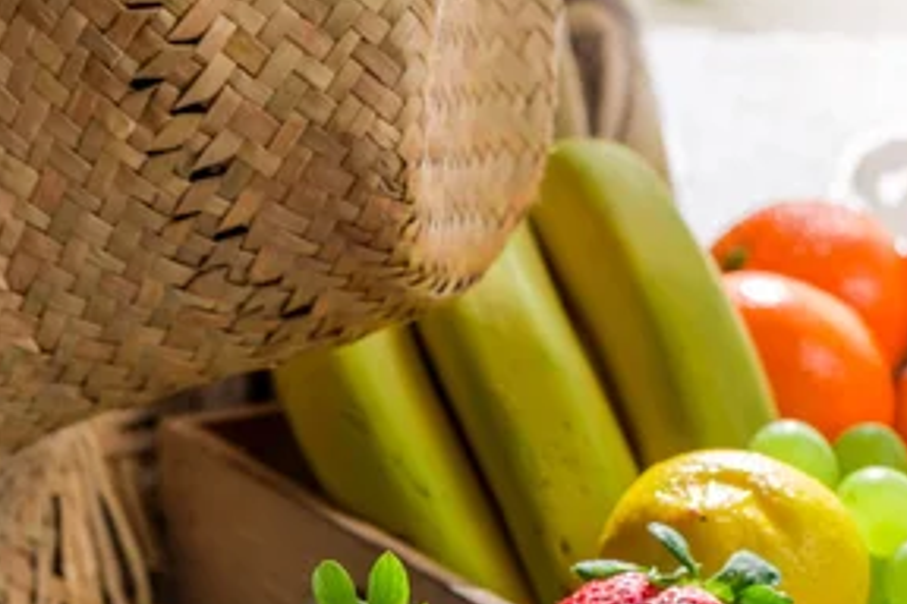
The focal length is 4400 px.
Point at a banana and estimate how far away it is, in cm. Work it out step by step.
Pixel: (530, 410)
Edges: (492, 265), (571, 583)
Size in the image = sqrt((571 - 492)^2 + (583 - 265)^2) = 328 px
True size ≈ 8.5 cm
Depth = focal length * true size / size in the image = 4400 * 8.5 / 328 = 114.0 cm
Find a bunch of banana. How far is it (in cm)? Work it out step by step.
Pixel: (536, 385)
Edges: (354, 511), (707, 259)
Size in the image = sqrt((707 - 354)^2 + (511 - 259)^2) = 434 px
True size ≈ 11.4 cm
Depth = focal length * true size / size in the image = 4400 * 11.4 / 434 = 115.6 cm
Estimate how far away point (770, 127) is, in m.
1.370
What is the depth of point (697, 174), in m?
1.377
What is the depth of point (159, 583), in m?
1.248
